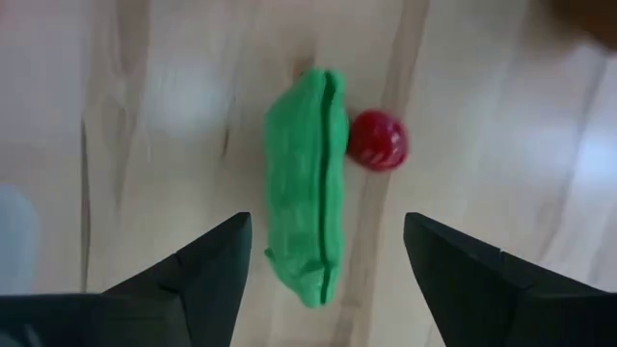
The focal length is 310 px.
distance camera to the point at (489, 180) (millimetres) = 156
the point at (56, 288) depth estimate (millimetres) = 138
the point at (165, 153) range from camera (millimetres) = 130
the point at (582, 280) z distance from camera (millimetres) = 183
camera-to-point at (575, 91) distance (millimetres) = 149
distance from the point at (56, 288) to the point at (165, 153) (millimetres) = 80
